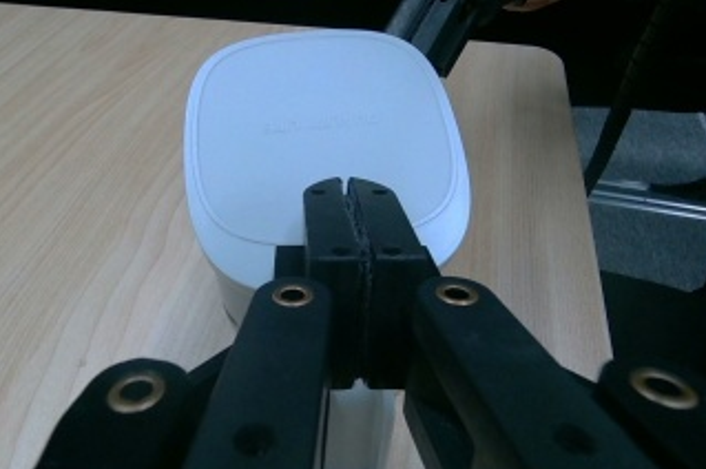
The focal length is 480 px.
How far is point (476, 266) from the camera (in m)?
0.257
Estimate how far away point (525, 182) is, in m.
0.300
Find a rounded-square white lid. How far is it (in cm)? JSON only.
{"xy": [322, 129], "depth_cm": 13.9}
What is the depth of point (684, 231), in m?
0.927
